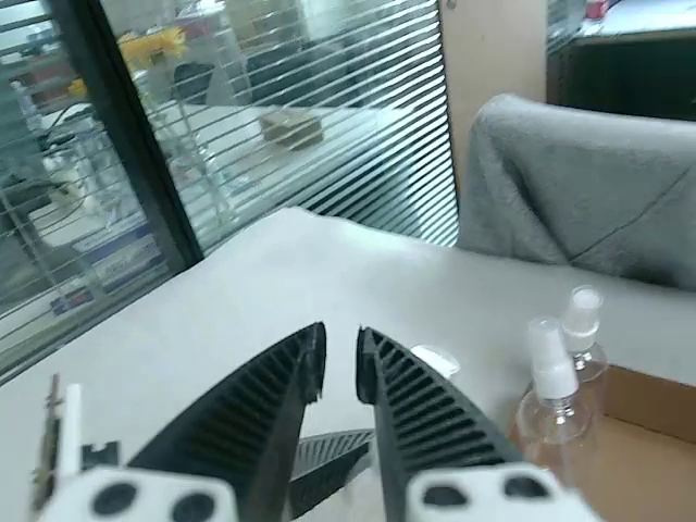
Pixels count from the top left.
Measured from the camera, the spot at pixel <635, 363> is 432 mm away.
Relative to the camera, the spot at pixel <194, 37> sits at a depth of 806 mm.
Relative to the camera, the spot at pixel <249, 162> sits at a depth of 938 mm.
